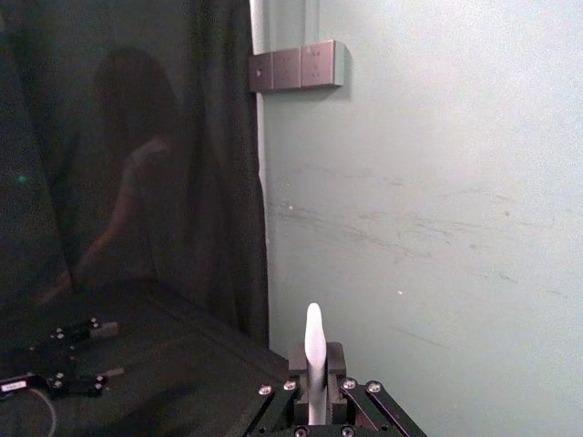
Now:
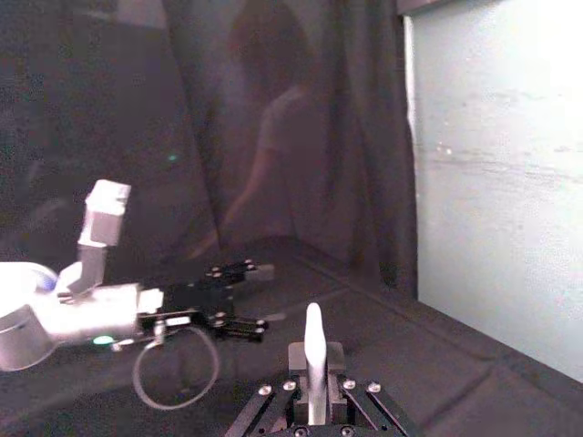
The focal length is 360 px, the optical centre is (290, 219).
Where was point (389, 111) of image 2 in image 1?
[244, 169]
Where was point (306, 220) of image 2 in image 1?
[166, 263]
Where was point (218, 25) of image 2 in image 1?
[79, 77]
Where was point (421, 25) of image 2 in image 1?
[269, 103]
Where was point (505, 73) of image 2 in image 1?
[329, 153]
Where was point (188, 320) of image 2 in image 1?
[24, 384]
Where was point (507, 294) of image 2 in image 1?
[333, 326]
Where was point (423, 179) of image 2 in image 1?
[272, 228]
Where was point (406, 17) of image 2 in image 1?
[258, 94]
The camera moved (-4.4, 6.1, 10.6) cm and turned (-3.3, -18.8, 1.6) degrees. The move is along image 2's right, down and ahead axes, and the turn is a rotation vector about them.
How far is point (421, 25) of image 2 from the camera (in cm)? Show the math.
Same point in image 1: (269, 103)
Lens distortion: small
With the camera's turn undone = (269, 103) rotated by (3.3, 18.8, -1.6) degrees = (387, 74)
Parallax in y = 74 - 25 = 49 px
Pixels from centre = 74 - 219 = -145 px
Depth = (focal length * move down - pixels from centre * move ahead) / parallax = (360 * 6.1 - (-145) * 10.6) / 49 = (2196 - (-1537)) / 49 = 3733 / 49 = 76.2 cm
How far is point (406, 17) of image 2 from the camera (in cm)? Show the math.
Same point in image 1: (258, 94)
Lens distortion: small
With the camera's turn undone = (258, 94) rotated by (3.3, 18.8, -1.6) degrees = (375, 66)
Parallax in y = 66 - 17 = 49 px
Pixels from centre = 66 - 219 = -153 px
Depth = (focal length * move down - pixels from centre * move ahead) / parallax = (360 * 6.1 - (-153) * 10.6) / 49 = (2196 - (-1621.8)) / 49 = 3817.8 / 49 = 77.9 cm
